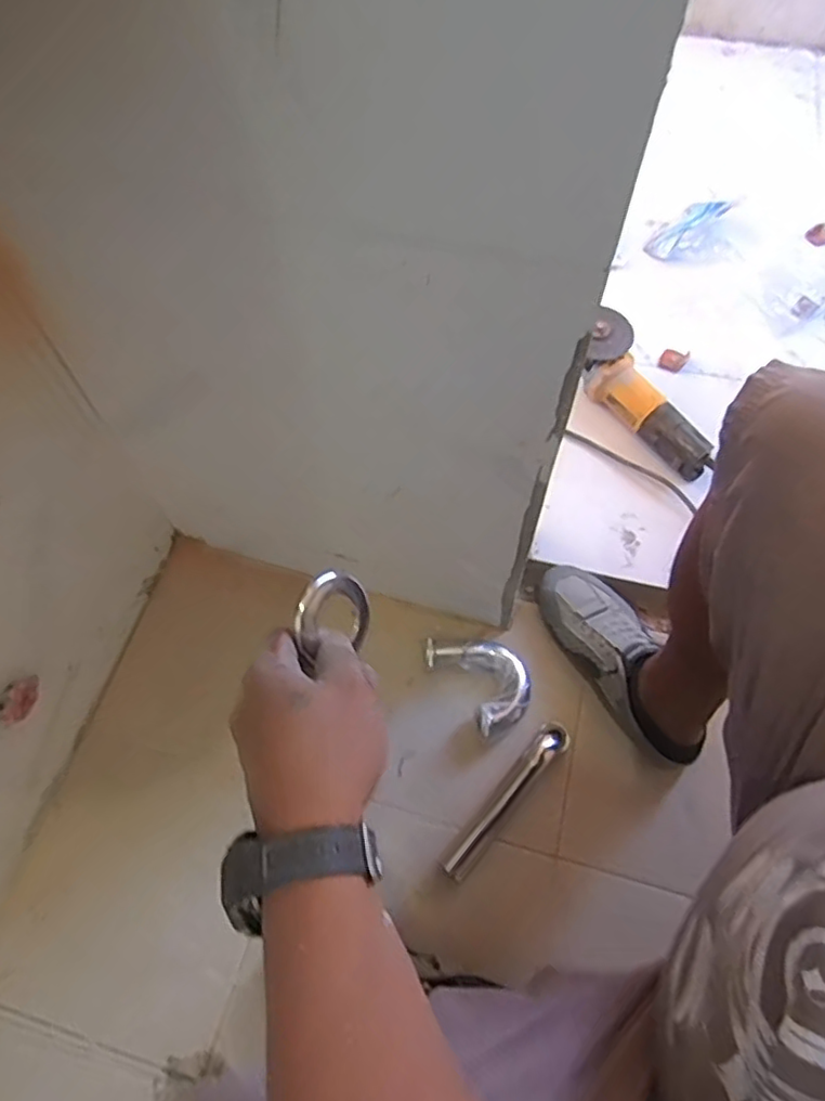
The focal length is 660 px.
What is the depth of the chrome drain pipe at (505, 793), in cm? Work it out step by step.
Edges: (563, 727), (445, 875)
Physical span ≈ 21.8 cm
Apparent span = √((563 - 445)² + (875 - 727)²) = 189 px
Depth = focal length × physical span / apparent span = 660 × 21.8 / 189 = 76.1 cm
